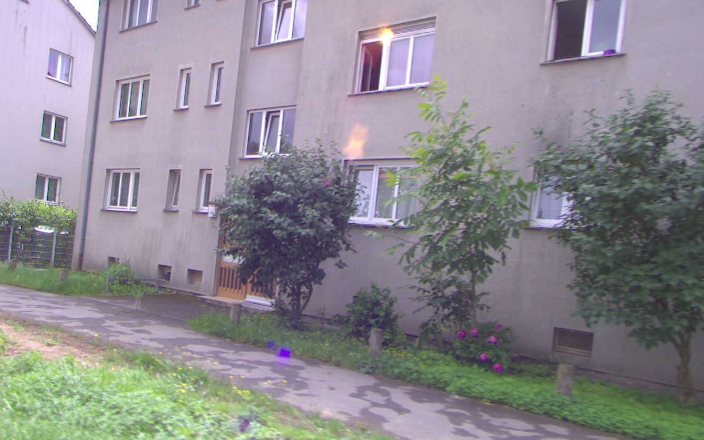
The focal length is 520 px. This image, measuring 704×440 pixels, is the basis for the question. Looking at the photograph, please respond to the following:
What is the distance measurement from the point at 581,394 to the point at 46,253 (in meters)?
17.0

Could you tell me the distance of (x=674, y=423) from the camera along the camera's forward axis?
570cm

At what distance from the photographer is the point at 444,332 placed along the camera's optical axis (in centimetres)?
759

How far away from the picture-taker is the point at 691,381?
680cm

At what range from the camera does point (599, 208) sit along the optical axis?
600cm

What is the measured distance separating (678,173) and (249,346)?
5.97 m

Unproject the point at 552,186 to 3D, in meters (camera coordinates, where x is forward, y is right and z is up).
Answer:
(9.13, 3.30, 0.52)

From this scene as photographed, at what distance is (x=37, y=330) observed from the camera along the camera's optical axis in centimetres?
673

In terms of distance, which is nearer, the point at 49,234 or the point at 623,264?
the point at 623,264

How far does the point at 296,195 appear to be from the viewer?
27.4ft

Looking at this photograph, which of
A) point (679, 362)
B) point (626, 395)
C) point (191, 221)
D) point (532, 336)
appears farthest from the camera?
point (191, 221)

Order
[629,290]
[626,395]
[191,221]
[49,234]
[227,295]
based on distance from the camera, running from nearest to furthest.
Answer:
[629,290]
[626,395]
[227,295]
[191,221]
[49,234]

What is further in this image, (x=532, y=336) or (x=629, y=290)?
(x=532, y=336)

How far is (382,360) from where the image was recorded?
6819 mm

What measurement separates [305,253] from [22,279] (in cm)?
776

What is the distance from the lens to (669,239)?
267 inches

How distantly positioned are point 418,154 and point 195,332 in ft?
14.6

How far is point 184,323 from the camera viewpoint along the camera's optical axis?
888cm

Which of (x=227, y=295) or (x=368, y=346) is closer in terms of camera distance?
(x=368, y=346)

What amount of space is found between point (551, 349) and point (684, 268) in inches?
118

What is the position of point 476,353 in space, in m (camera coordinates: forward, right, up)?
(7.33, 1.73, -1.81)

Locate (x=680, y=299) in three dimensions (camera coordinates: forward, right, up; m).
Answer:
(5.70, 3.37, -0.80)

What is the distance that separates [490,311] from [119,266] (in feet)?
30.6
